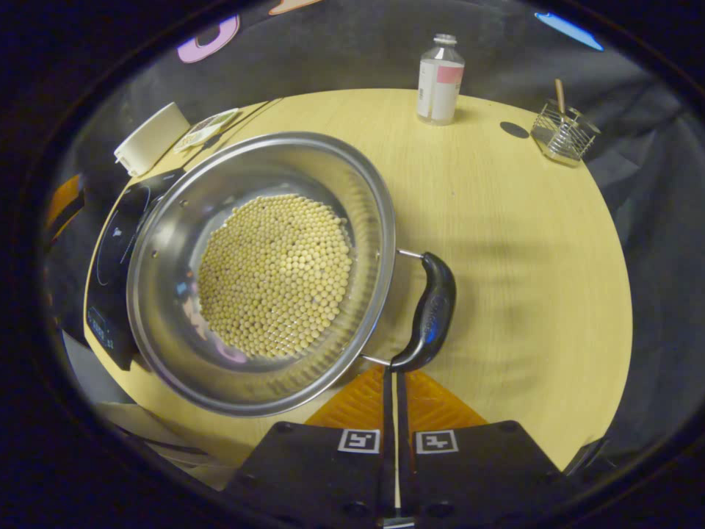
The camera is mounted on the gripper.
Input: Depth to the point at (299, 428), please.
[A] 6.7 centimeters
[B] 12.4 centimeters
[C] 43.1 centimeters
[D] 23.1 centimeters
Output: [A]
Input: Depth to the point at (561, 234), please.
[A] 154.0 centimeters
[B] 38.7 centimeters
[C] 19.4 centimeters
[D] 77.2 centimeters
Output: [C]
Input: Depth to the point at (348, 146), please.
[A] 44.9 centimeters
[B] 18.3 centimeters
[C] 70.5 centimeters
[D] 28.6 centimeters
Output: [B]
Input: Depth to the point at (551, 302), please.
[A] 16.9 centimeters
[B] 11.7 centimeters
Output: [A]
